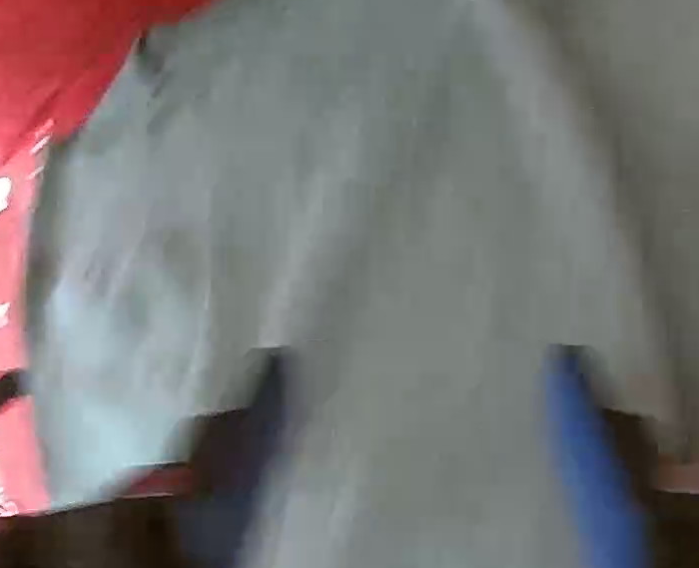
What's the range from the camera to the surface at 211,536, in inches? 3.3
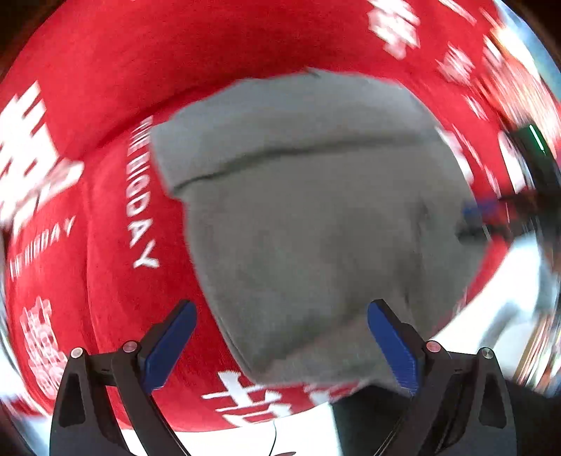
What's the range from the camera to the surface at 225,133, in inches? 10.6
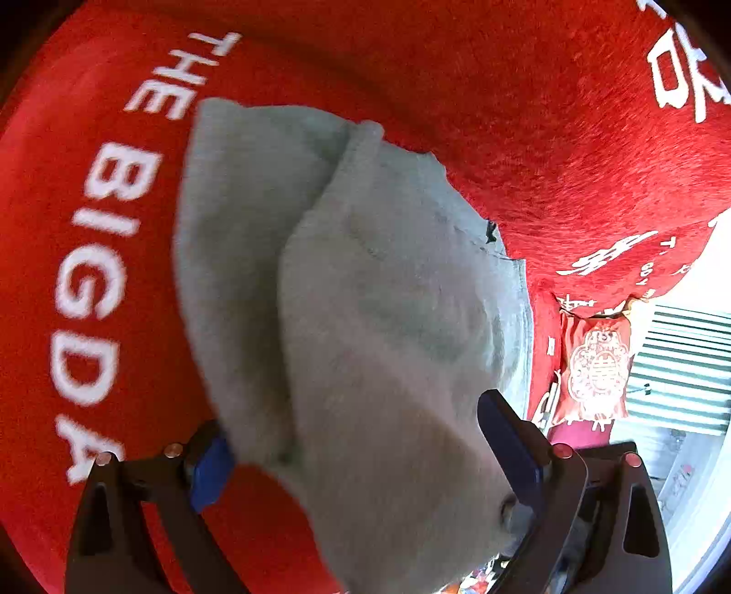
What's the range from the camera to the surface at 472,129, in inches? 6.7
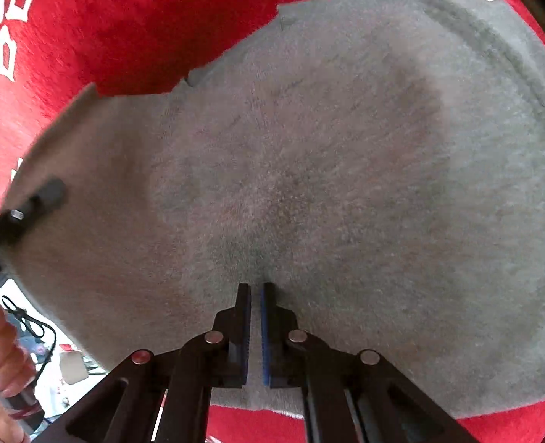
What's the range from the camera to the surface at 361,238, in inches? 4.6
